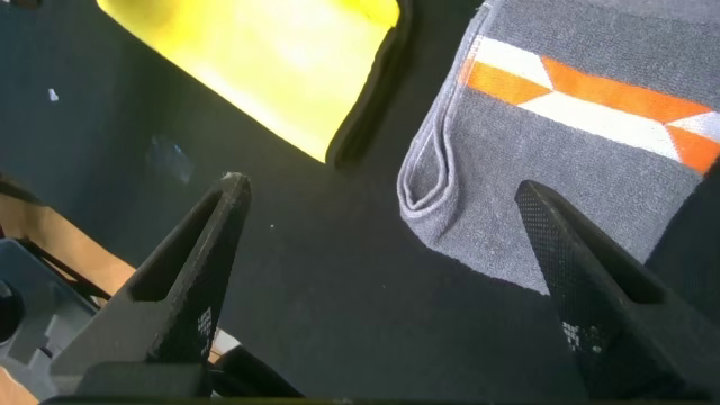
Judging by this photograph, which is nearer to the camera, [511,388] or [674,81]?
[674,81]

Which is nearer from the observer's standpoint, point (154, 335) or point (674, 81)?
point (154, 335)

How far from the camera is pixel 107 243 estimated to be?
42.9cm

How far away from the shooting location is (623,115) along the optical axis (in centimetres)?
21.2

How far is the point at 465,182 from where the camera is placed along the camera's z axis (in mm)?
240

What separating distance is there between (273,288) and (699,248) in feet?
1.111

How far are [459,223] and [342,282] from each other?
0.140m

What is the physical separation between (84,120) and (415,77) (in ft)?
1.255

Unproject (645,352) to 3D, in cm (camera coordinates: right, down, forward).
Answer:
(5.6, 2.8, 7.0)

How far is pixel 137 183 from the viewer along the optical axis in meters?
0.403

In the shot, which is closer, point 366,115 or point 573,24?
point 573,24

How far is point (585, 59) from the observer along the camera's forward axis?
217 millimetres

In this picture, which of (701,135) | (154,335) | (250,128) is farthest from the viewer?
(250,128)

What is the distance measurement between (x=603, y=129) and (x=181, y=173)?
0.371 metres

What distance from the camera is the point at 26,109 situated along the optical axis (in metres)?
0.444

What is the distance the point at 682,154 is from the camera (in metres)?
0.205

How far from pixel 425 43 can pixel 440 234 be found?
6.05 inches

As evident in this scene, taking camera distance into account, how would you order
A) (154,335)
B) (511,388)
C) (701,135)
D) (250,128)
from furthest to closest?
(250,128), (511,388), (701,135), (154,335)

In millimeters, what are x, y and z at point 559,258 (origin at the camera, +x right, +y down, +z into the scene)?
(57, 14, 102)

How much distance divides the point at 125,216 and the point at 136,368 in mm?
419

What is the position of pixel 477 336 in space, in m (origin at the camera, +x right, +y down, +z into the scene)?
(0.100, 0.108, 0.303)

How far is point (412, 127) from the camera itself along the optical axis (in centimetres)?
29.8

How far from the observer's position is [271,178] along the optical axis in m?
0.347
